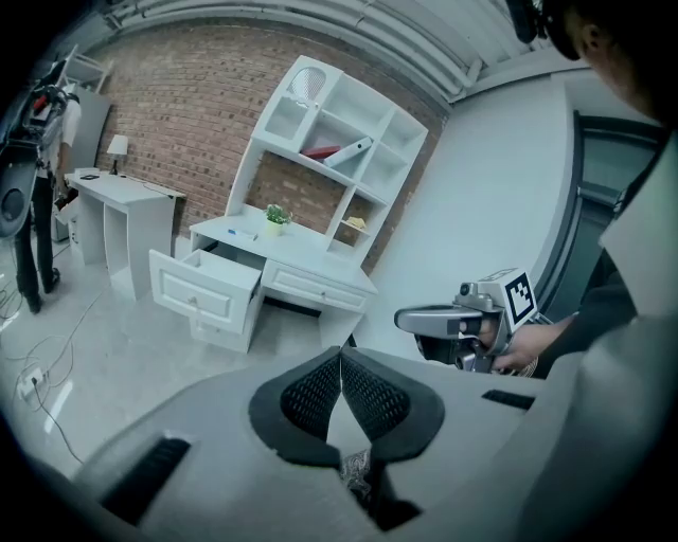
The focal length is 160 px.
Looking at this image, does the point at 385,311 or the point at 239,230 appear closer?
the point at 239,230

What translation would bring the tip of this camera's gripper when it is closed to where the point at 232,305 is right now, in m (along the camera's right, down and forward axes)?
(-0.361, 0.070, 0.360)

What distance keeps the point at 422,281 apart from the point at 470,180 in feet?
2.542

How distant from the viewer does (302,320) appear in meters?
1.517

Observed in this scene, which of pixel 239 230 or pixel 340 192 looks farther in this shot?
pixel 340 192

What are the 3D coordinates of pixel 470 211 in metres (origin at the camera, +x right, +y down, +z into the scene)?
(0.809, -0.351, 0.787)

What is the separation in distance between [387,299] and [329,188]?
3.331 feet

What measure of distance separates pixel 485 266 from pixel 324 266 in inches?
33.67

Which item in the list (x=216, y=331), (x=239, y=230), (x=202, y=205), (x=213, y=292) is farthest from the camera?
(x=202, y=205)

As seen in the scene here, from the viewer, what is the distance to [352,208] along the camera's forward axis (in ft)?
4.309

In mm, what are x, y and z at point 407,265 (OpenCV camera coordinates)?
(536, -25, 1195)

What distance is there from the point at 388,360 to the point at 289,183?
4.403ft

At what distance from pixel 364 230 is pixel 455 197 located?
690 millimetres

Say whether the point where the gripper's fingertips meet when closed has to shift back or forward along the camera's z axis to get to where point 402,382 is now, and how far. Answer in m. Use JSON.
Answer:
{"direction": "back", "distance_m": 0.054}

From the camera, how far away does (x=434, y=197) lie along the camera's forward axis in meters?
1.102

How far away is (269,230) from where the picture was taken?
37.05 inches

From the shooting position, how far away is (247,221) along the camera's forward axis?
0.975 metres

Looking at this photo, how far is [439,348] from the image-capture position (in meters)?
0.202

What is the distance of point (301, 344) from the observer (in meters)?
1.246

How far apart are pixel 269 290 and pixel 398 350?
1215 mm

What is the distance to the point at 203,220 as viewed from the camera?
110.1 centimetres

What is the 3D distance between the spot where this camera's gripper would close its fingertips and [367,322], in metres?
1.390

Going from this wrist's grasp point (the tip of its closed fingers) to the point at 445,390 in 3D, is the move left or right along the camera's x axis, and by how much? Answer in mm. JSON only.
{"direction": "right", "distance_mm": 32}

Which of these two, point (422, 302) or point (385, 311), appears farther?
point (385, 311)

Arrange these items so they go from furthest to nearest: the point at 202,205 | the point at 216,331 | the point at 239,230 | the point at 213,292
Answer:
the point at 202,205 > the point at 216,331 > the point at 239,230 > the point at 213,292

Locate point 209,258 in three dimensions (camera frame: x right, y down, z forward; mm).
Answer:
(-647, -48, 675)

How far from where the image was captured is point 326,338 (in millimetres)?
1310
